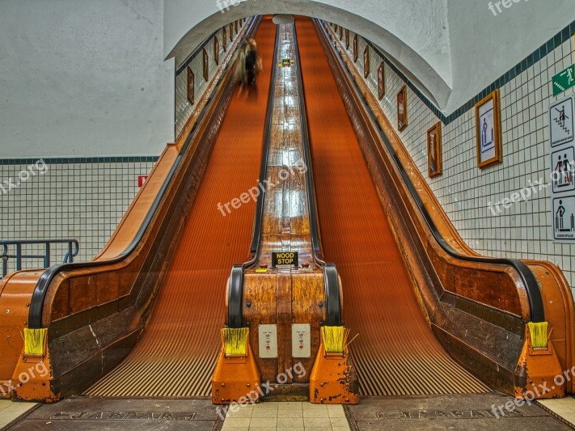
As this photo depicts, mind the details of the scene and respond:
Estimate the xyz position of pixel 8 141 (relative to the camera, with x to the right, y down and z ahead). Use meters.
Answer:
(-3.78, -1.01, 5.75)

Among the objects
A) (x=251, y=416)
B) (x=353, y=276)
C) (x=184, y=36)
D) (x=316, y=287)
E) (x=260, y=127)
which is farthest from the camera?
(x=260, y=127)

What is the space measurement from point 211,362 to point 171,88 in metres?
4.00

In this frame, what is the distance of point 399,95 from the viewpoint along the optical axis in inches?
229

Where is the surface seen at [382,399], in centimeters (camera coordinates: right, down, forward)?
(57, 111, 258)

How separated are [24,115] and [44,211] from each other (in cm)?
133

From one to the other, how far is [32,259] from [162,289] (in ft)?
9.22

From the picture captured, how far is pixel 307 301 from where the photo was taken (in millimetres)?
2749

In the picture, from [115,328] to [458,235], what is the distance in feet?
10.1

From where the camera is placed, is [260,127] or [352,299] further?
[260,127]

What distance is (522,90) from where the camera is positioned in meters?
3.10

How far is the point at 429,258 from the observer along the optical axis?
3957 millimetres

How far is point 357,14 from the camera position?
4536mm

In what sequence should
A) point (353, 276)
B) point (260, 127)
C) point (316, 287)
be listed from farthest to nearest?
point (260, 127) > point (353, 276) > point (316, 287)

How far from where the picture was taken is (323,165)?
5.99 m

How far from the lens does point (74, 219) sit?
18.8 ft

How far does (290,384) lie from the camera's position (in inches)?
104

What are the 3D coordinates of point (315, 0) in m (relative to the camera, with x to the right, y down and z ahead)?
(0.30, -2.32, 4.62)

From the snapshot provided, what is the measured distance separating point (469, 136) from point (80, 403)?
3701 millimetres

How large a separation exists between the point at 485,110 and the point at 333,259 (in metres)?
1.95

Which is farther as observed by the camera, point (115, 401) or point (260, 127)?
point (260, 127)

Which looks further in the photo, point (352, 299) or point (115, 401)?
point (352, 299)

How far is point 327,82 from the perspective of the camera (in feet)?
30.6
